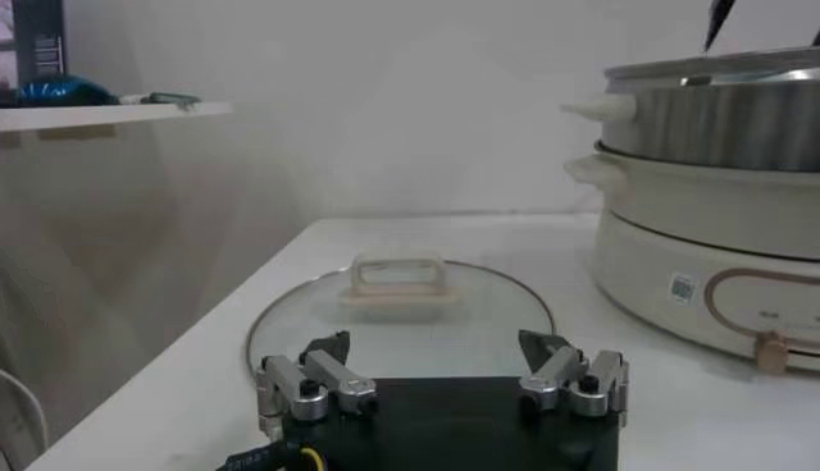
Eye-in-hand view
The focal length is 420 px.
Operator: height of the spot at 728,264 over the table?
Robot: 81 millimeters.
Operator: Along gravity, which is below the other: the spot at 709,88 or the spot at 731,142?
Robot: The spot at 731,142.
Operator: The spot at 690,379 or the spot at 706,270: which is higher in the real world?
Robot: The spot at 706,270.
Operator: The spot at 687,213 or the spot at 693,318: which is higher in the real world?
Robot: The spot at 687,213.
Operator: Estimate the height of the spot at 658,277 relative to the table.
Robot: 55 millimeters.
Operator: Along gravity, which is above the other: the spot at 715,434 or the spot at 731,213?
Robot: The spot at 731,213.
